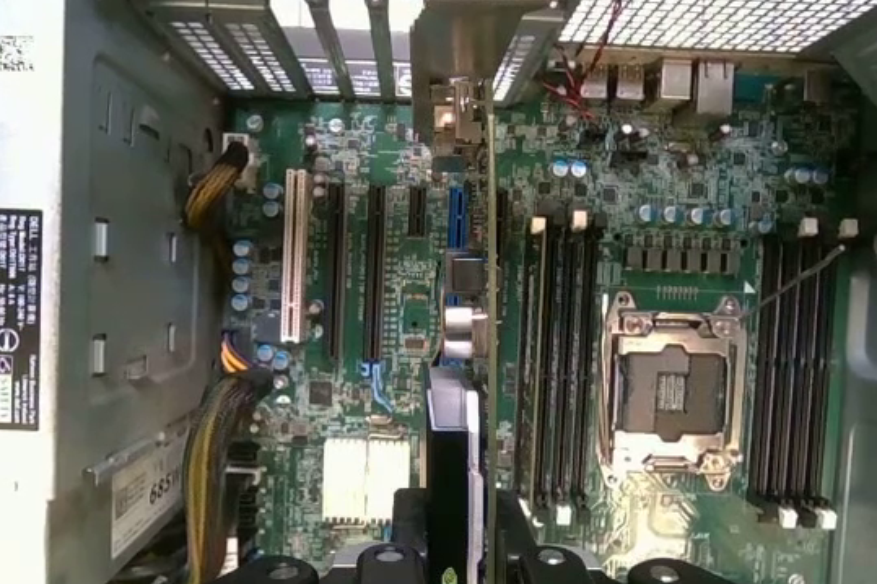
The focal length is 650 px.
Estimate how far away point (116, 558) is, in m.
0.237
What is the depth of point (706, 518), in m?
0.337
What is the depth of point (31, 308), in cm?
18.6
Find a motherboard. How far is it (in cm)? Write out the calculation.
Position in the image: (654, 225)
Endpoints: (224, 311), (840, 346)
Span in pixels = sqrt((840 - 224)^2 + (346 - 311)^2) = 617 px
True span ≈ 32.0 cm
Distance = focal length * true span / span in pixels = 650 * 32.0 / 617 = 33.7 cm
